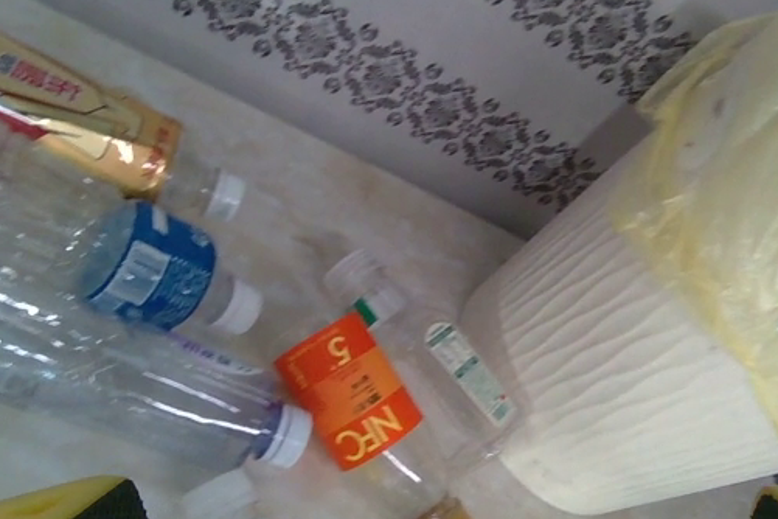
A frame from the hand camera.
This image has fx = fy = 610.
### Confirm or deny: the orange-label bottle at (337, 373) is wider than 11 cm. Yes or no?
no

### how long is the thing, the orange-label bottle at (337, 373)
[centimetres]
7.3

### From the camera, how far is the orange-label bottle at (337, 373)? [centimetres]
33.8

